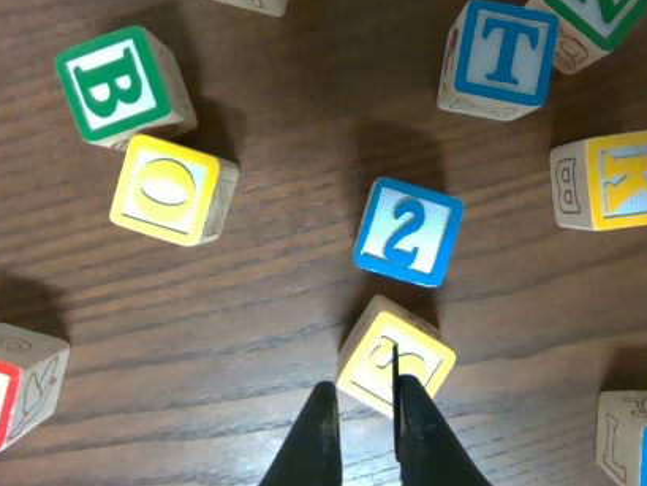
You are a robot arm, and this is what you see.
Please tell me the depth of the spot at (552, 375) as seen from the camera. 196 millimetres from the camera.
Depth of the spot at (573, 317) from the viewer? Estimated at 194 millimetres.
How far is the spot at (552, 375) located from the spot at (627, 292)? About 44 millimetres apart.
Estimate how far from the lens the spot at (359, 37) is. Looks like 190 millimetres.
